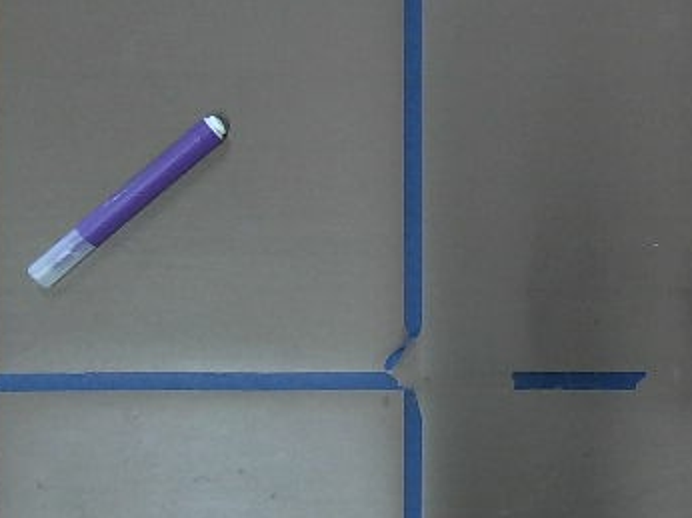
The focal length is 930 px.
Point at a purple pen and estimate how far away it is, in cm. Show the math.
Position in the image: (205, 135)
Edge pixels: (35, 279), (224, 119)
Size in pixels = sqrt((224 - 35)**2 + (279 - 119)**2) = 248 px
Physical size ~ 13.7 cm
Depth = focal length * physical size / size in pixels = 930 * 13.7 / 248 = 51.4 cm
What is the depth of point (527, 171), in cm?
51.7
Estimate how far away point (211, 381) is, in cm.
51.6
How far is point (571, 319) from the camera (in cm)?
51.7
